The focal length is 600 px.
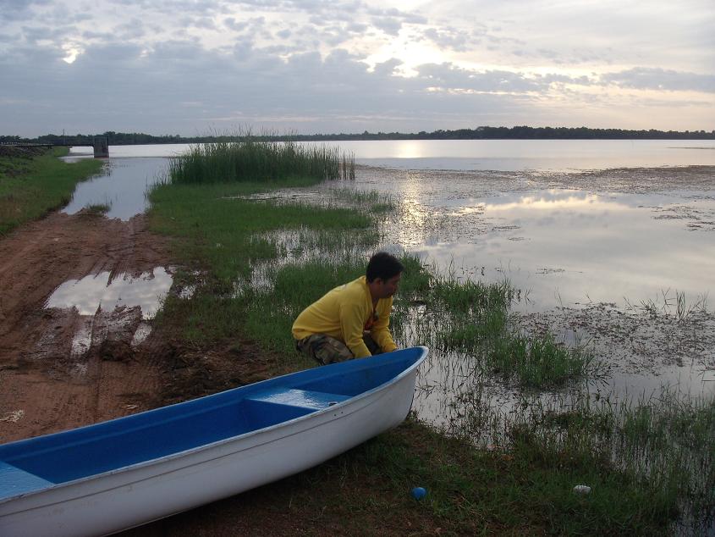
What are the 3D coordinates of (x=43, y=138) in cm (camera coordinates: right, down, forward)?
(-4163, -1722, 7988)

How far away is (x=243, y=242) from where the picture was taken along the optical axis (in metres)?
10.6

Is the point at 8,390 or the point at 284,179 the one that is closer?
the point at 8,390

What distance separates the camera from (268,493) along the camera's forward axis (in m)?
3.57

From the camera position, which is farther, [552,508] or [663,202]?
[663,202]

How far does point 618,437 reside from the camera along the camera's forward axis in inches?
165

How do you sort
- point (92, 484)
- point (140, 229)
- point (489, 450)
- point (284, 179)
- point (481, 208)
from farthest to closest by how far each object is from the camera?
1. point (284, 179)
2. point (481, 208)
3. point (140, 229)
4. point (489, 450)
5. point (92, 484)

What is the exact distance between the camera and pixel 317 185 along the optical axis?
72.4 ft

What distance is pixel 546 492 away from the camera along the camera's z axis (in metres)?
3.53

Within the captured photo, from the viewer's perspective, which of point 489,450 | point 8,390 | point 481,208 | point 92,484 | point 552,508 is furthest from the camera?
point 481,208

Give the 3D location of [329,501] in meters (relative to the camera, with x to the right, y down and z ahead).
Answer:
(-0.16, 1.35, 3.49)

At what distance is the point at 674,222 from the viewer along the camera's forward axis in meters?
13.4

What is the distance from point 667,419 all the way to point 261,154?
20.0 meters

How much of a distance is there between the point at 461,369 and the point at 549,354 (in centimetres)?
80

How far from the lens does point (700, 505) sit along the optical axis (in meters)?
3.51

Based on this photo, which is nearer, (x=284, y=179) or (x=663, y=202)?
(x=663, y=202)

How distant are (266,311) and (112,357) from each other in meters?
1.72

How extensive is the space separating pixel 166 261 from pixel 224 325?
3847 mm

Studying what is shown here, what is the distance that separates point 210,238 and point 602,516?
9.09m

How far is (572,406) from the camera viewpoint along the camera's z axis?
472cm

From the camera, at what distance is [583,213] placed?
48.9 ft

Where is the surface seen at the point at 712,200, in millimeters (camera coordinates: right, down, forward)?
(10163, -1953, 17266)

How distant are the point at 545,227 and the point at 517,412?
9132 mm
